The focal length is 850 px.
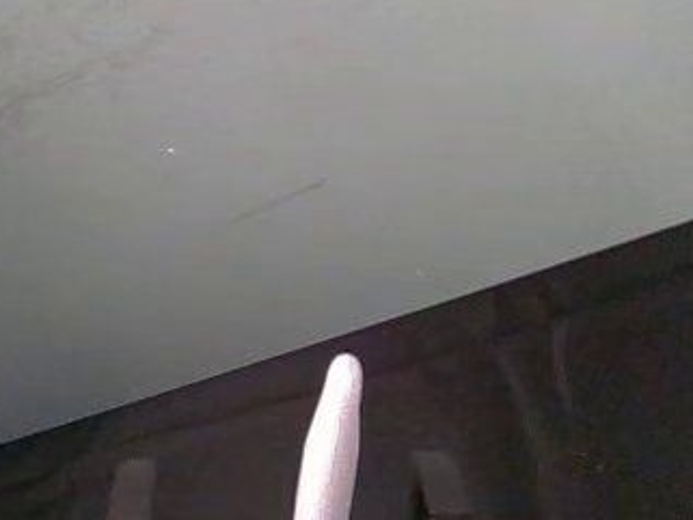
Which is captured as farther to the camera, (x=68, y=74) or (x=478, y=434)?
(x=68, y=74)

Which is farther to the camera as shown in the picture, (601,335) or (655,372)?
(601,335)

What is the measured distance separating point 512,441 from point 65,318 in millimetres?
640

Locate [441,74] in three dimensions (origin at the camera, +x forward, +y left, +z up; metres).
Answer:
(0.716, -0.078, 0.156)

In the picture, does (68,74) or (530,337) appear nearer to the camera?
(530,337)

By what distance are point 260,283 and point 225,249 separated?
2.01 inches

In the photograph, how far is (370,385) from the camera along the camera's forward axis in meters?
0.435

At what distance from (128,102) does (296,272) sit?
0.234 meters

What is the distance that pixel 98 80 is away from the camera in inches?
28.85

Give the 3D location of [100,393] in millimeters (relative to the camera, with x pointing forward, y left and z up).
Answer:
(959, 281, -153)

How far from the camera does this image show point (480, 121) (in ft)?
2.429

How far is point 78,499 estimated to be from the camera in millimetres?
473

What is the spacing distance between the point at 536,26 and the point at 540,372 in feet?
1.259

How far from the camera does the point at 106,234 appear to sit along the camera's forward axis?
0.830 m

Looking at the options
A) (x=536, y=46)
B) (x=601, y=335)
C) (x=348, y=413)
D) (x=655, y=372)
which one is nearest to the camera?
(x=348, y=413)

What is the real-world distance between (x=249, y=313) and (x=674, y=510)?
23.41 inches

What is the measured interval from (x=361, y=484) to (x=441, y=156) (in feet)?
1.382

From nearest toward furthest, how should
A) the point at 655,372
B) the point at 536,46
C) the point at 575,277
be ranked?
the point at 655,372 → the point at 575,277 → the point at 536,46

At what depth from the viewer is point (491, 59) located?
707mm

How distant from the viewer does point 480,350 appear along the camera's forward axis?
0.419m

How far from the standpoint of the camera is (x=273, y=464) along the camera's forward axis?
42.5 centimetres

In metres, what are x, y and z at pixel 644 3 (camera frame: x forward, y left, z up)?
(0.675, -0.228, 0.199)

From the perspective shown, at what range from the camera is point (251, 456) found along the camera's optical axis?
0.435 m
